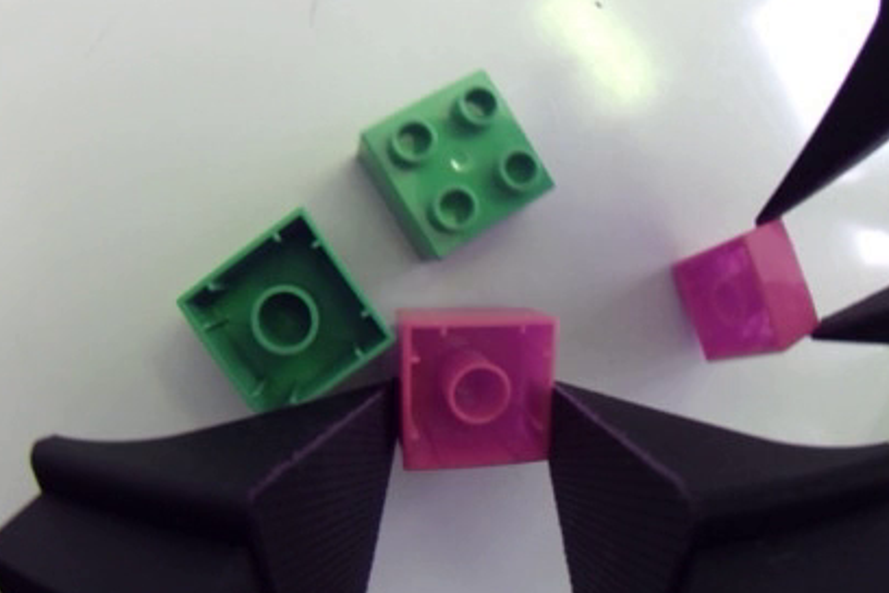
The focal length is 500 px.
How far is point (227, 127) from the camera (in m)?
0.105
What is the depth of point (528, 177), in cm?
10.1
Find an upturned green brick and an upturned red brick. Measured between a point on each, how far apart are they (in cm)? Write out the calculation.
Upturned green brick: at (286, 315), depth ≈ 9.1 cm
Upturned red brick: at (478, 369), depth ≈ 9.3 cm
Difference in the image plane ≈ 3.8 cm
Depth difference = 9.3 - 9.1 = 0.2 cm
Total distance = √(difference in the image plane² + depth difference²) = √(3.8² + 0.2²) = 3.8 cm
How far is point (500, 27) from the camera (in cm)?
12.4
